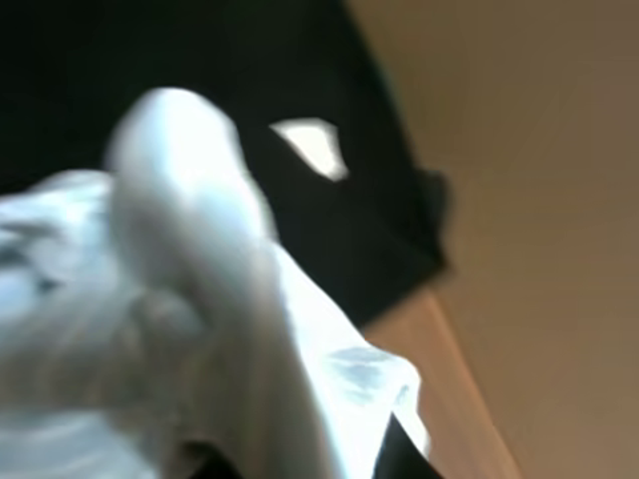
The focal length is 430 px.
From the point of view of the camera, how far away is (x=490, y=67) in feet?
0.774

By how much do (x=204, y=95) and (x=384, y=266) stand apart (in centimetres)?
11.1

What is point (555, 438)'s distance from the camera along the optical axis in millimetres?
379

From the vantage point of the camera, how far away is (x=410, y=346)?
341 mm

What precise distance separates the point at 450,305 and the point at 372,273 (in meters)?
0.180

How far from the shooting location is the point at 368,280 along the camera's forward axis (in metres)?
0.205

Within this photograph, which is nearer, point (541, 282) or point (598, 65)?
point (598, 65)

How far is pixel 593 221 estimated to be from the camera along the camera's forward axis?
0.250 metres

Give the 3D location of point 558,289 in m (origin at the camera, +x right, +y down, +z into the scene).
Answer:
(0.162, 0.034, 0.290)

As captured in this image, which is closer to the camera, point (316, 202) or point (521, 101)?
point (316, 202)

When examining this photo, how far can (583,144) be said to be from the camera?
23.0 centimetres

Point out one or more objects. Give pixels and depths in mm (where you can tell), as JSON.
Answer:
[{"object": "pale garment", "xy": [136, 306]}, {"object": "black garment", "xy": [96, 80], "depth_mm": 154}]

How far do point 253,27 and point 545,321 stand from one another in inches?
10.87

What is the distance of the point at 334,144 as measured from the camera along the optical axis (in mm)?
210

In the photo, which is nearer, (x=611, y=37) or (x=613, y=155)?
(x=611, y=37)

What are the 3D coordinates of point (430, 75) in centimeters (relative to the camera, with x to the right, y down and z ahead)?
(6.7, -9.9, 25.9)

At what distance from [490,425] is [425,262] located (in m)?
0.280

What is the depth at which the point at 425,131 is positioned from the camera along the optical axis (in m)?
0.282
